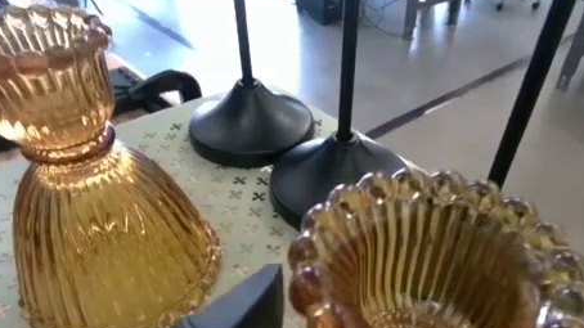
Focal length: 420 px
Measure the sideways offset of the black thin-stemmed holder seen at (247, 126) from the jaws. Measure in meters. Use a full sentence. Answer: The lateral shift required before the jaws line up with the black thin-stemmed holder seen at (247, 126) is 0.063 meters left.
How far should the end effector advance along its axis to be level with the black thin-stemmed holder seen at (247, 126)? Measure in meters. Use a full sentence. Answer: Counting only the direction the gripper points, the black thin-stemmed holder seen at (247, 126) is ahead of the jaw tips by 0.120 meters.
How far is the black thin-stemmed holder seen at (247, 126) from the tool's pointing line, up or down, in the wrist camera image? Measure in meters. Use a full sentence. Answer: Aligning the fingers with the black thin-stemmed holder seen at (247, 126), as seen in the wrist camera, takes a vertical move of 0.024 meters up.
